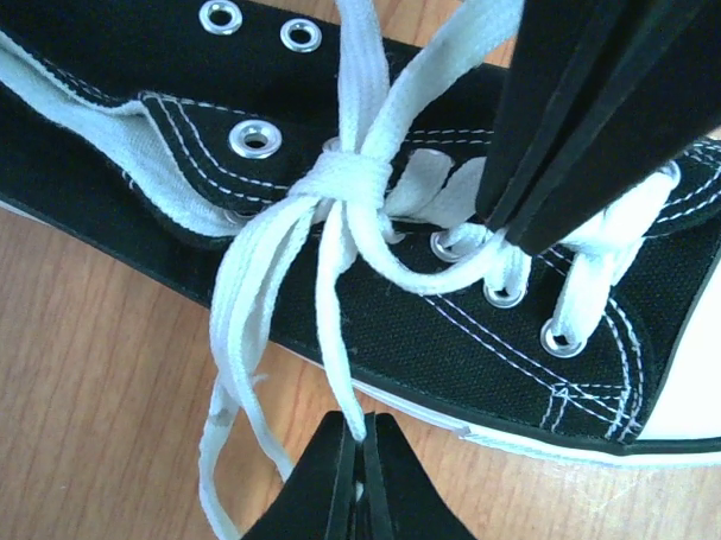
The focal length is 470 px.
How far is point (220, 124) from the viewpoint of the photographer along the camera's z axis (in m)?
0.09

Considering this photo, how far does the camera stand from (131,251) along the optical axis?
0.10 meters

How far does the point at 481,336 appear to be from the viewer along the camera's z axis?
4.23 inches

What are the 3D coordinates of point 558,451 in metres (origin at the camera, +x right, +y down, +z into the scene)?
(0.047, 0.043, 0.110)

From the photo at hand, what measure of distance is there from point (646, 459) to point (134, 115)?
13.6 cm

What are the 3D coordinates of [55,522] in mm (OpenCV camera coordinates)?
(-85, 70, 126)

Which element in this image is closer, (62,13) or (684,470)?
(62,13)

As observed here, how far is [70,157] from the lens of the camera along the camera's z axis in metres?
0.10

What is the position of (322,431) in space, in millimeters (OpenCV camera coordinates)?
(-7, 29, 83)

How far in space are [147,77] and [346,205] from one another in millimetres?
56

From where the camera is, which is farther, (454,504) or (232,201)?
(454,504)

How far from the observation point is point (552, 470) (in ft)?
0.44

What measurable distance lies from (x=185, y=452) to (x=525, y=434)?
91mm

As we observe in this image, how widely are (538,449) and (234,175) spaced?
0.305 feet

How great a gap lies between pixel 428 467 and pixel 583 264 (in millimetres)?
72

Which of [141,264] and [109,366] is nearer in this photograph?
[141,264]

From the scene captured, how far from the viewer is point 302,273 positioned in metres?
0.10

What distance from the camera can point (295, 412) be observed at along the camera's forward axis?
0.13 meters

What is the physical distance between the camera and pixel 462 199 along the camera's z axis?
8.8 cm

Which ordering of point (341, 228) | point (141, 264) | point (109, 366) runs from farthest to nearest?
point (109, 366)
point (141, 264)
point (341, 228)

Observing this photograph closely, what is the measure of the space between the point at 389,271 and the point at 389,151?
0.02 metres

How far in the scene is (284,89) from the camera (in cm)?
9.7

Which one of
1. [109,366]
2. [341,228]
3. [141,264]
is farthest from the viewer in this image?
[109,366]
